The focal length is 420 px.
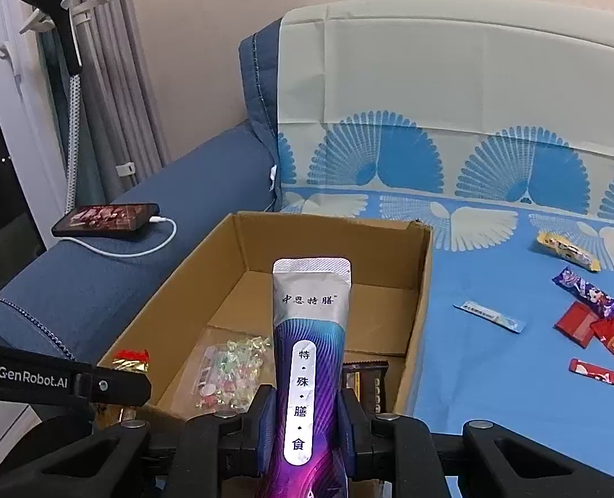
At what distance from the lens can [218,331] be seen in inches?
21.20

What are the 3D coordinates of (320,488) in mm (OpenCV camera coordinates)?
(4, 67, 105)

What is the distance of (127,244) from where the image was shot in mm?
523

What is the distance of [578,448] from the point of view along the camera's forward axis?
34.3cm

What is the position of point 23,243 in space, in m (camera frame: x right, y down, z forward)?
(-0.915, -0.045, 1.144)

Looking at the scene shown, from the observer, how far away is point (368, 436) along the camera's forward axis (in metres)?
0.095

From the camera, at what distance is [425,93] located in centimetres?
74.5

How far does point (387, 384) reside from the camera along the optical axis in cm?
43.3

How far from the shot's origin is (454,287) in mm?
607

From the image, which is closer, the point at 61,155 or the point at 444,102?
the point at 444,102

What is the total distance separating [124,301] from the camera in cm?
48.2

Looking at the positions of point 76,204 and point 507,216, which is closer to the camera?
point 507,216

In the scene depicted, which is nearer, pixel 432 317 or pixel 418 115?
pixel 432 317

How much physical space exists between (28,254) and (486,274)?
130.8 cm

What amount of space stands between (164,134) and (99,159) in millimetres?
303

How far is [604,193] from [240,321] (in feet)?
2.350

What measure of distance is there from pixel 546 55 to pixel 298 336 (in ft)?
2.519
